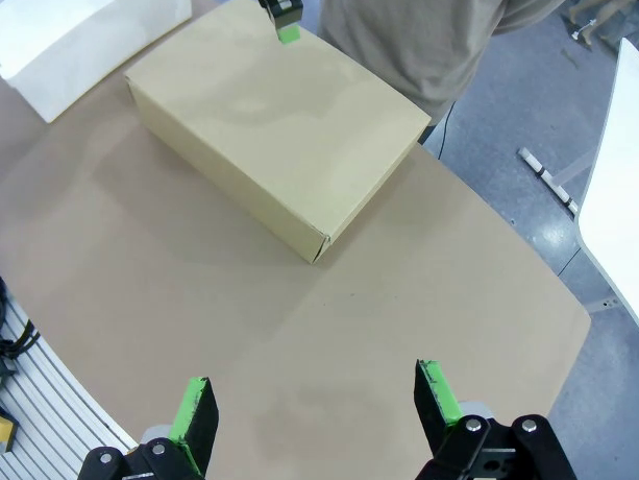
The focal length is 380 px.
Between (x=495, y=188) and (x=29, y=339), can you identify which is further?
(x=495, y=188)

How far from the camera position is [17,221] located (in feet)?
1.487

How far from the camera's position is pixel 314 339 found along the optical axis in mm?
473

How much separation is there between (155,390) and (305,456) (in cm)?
20.8

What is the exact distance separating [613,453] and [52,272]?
233.3cm

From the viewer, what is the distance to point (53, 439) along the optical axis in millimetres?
485

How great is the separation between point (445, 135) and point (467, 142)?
0.117 metres

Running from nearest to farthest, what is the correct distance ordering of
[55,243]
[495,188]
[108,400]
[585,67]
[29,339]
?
[108,400]
[55,243]
[29,339]
[495,188]
[585,67]

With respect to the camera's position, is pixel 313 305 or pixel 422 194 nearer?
pixel 313 305

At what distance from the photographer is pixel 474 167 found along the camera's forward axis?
5.429ft

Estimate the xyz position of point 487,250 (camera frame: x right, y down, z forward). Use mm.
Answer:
(256, 16, 544)

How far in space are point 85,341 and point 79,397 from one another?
0.183m

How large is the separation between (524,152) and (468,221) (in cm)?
146.8

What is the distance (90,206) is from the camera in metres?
0.478

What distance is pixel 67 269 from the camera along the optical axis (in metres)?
0.450

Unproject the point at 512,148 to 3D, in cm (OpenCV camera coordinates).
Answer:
(97.4, -46.5, 172.4)

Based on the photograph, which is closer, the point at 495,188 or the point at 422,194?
the point at 422,194

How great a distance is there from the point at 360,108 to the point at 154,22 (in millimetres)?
404

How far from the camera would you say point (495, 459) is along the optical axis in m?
0.084

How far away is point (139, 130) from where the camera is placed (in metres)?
0.521

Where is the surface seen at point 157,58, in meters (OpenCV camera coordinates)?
(-0.206, -0.233, 0.421)

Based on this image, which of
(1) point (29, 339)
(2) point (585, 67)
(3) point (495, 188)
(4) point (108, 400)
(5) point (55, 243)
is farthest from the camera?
(2) point (585, 67)

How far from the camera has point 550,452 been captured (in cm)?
7.5
